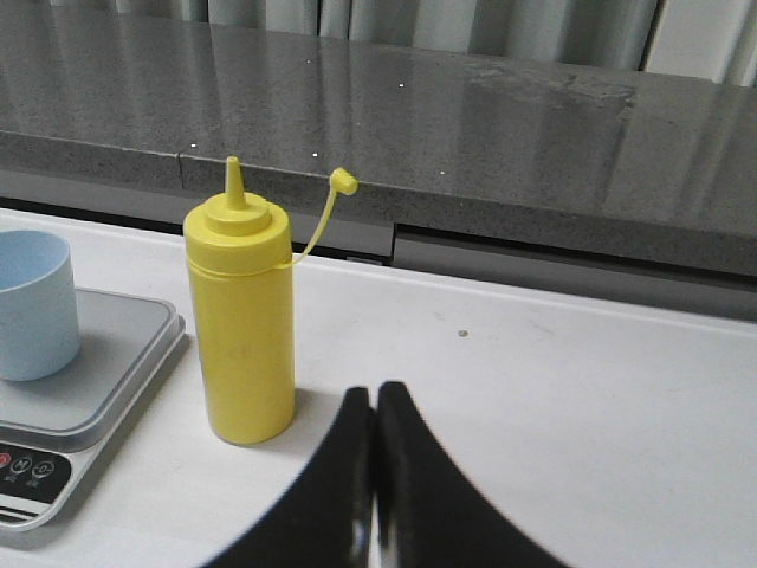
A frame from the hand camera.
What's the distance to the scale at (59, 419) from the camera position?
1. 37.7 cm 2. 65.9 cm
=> 1. 37.7 cm
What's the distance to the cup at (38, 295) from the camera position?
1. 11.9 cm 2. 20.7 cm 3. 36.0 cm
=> 3. 36.0 cm
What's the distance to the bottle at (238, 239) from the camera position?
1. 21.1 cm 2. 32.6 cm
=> 2. 32.6 cm
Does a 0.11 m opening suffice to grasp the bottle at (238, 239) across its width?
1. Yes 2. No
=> 1. Yes
